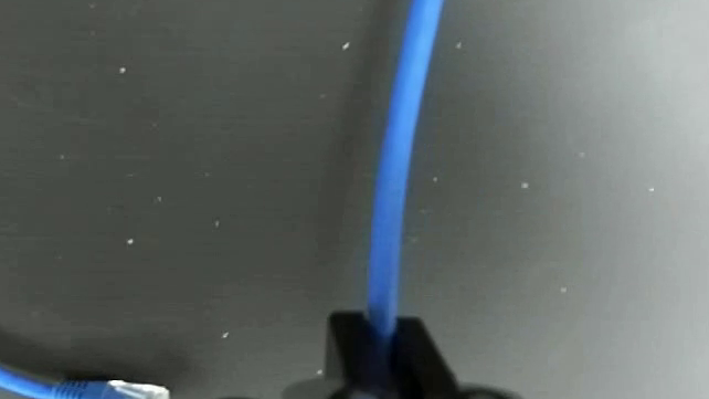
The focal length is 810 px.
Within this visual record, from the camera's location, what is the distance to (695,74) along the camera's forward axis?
26.0cm

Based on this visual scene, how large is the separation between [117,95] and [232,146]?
42mm

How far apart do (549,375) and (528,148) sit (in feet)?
0.243

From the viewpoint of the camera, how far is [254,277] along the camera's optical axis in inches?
10.65

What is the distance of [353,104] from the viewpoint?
0.861 ft

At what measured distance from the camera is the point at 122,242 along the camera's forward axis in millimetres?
270

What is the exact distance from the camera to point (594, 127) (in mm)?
262

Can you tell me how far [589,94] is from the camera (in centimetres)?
26.1

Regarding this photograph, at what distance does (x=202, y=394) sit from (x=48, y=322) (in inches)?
2.41

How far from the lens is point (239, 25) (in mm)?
260

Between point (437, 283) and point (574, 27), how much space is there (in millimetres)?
87

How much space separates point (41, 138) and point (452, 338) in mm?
153

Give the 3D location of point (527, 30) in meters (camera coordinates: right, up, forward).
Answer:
(0.050, 0.050, 0.259)

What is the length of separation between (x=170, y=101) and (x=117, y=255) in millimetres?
56

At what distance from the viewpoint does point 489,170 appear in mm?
264

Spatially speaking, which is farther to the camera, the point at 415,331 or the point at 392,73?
the point at 392,73

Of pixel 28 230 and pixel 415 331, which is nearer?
pixel 415 331

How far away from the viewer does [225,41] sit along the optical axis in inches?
10.26

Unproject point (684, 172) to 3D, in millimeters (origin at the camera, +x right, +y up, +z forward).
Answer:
(98, 7, 263)

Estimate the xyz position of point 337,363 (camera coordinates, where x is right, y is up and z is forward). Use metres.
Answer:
(-0.003, -0.031, 0.151)

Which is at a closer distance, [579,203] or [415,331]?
[415,331]
